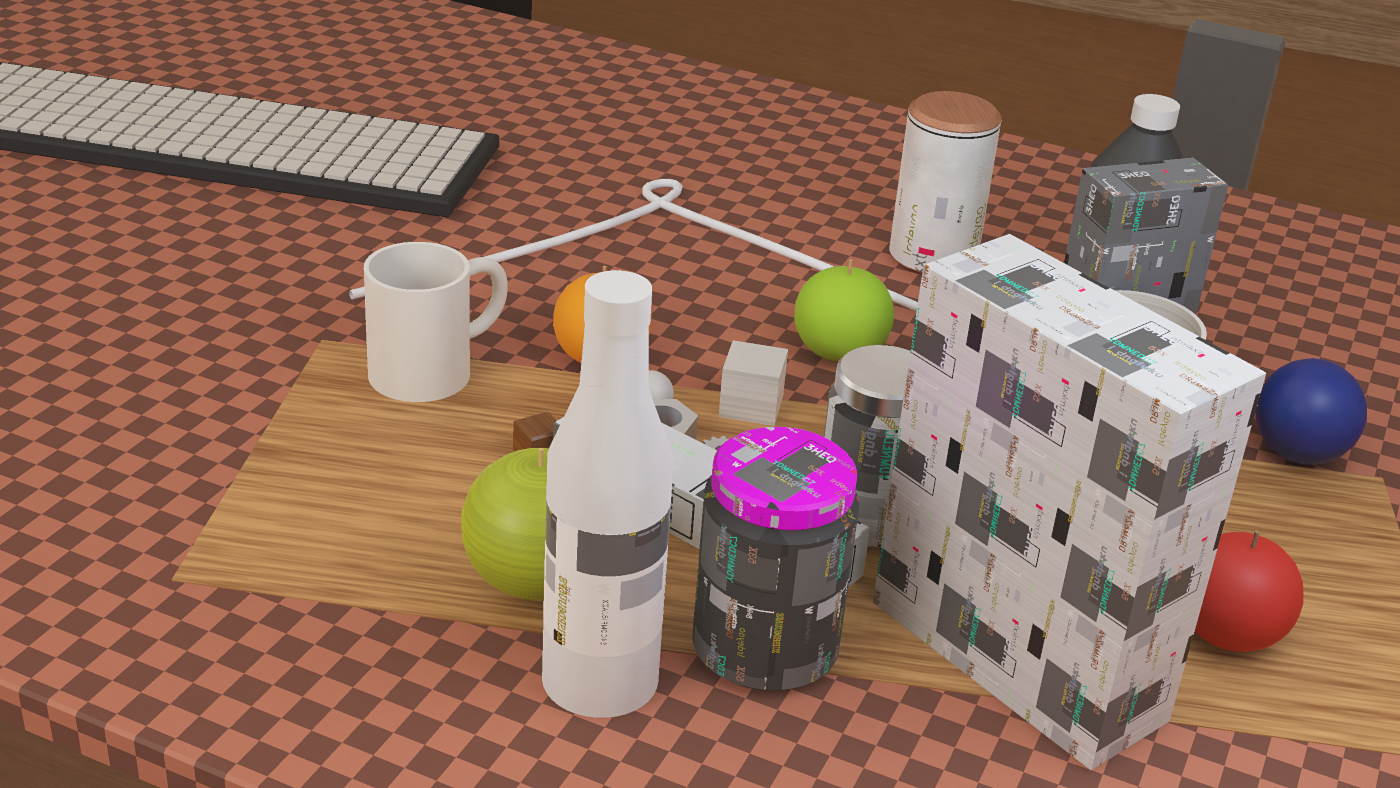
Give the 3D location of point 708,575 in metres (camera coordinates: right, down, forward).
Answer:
(0.004, 0.091, 0.903)

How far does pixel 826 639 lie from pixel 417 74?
2.724 ft

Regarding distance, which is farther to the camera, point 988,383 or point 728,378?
point 728,378

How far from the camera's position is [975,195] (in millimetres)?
1283

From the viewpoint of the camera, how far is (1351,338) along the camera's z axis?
1281 mm

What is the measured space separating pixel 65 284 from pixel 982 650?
0.684 meters

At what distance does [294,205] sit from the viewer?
134.6cm

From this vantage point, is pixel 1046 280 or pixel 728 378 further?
pixel 728 378

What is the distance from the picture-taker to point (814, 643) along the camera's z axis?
0.909 meters

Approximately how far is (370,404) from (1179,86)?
8.812 ft

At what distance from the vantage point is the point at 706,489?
0.899m

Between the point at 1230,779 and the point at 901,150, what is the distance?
0.731 m

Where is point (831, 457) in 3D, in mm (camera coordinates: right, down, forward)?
(66, 32, 897)

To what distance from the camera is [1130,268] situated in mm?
1133

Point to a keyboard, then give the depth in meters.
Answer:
(240, 140), 1.395 meters

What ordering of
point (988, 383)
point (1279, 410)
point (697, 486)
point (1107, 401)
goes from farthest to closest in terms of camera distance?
point (1279, 410) → point (697, 486) → point (988, 383) → point (1107, 401)

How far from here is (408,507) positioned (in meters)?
1.037

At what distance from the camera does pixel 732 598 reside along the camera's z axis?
2.932 feet
